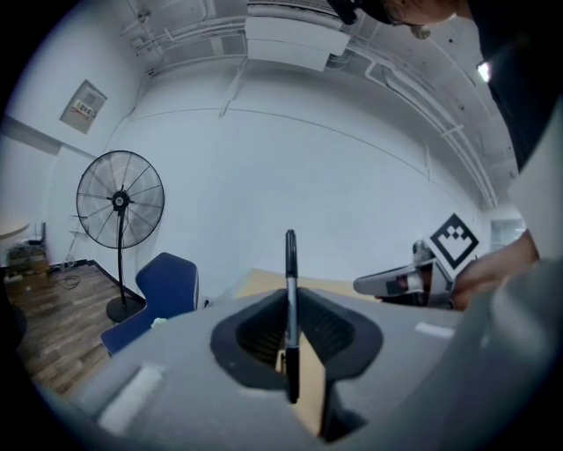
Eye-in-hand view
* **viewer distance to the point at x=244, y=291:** 63.5 centimeters.
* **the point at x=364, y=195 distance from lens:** 112.9 centimeters.
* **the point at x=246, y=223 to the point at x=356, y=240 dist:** 95.3 centimeters.
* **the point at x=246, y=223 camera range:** 101.3 centimeters.
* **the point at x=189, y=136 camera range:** 97.8 centimeters.
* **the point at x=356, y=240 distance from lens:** 110.4 centimeters.
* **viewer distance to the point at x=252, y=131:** 104.6 centimeters.
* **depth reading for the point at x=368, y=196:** 113.4 centimeters.
